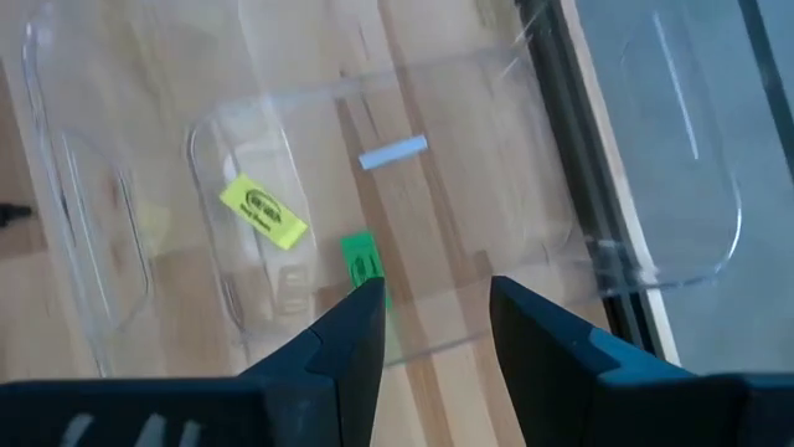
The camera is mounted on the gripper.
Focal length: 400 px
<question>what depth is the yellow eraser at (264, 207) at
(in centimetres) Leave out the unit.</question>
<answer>23.9</answer>
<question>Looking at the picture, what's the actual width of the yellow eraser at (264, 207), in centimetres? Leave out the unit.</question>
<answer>2.0</answer>
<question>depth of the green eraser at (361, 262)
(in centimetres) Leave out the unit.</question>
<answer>24.5</answer>
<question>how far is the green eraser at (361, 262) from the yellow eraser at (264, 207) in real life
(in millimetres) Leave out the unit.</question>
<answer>66</answer>
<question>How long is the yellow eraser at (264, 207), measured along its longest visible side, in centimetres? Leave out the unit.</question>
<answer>5.4</answer>
